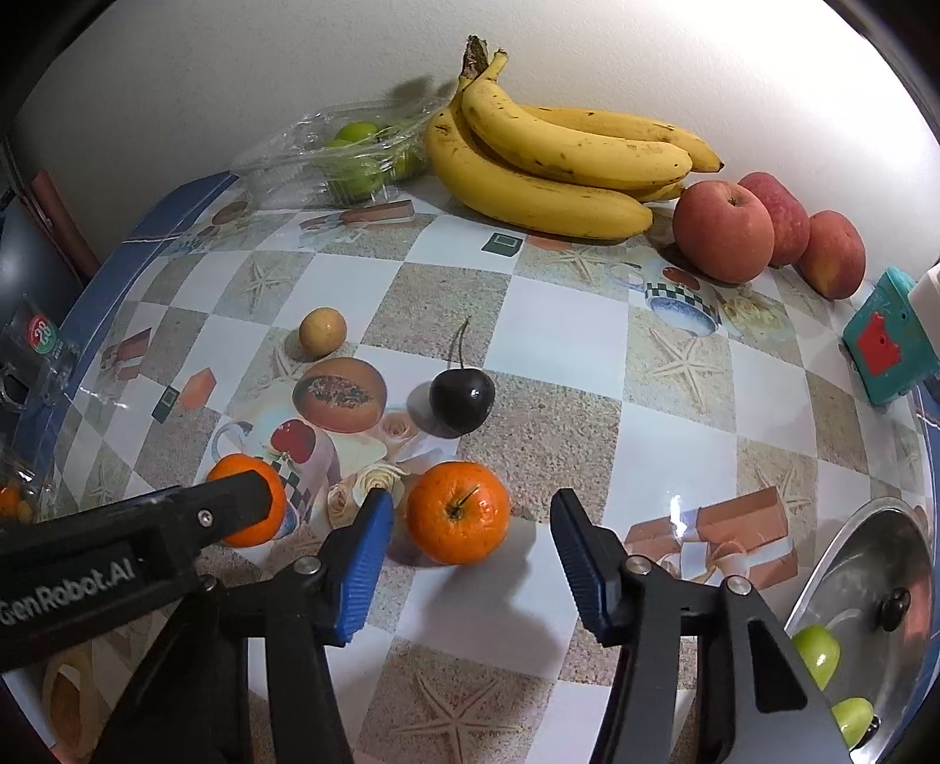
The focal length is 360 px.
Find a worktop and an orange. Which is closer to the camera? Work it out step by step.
Worktop: at (588, 329), depth ≈ 17.4 cm
Orange: at (457, 512), depth ≈ 11.3 cm
Comparison: 11.3 < 17.4
Answer: orange
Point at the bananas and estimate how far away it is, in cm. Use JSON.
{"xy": [553, 165], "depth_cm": 17.8}
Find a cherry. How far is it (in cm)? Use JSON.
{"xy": [462, 393], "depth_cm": 14.3}
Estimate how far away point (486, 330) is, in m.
0.177
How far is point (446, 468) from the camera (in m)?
0.122
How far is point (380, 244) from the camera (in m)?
0.216
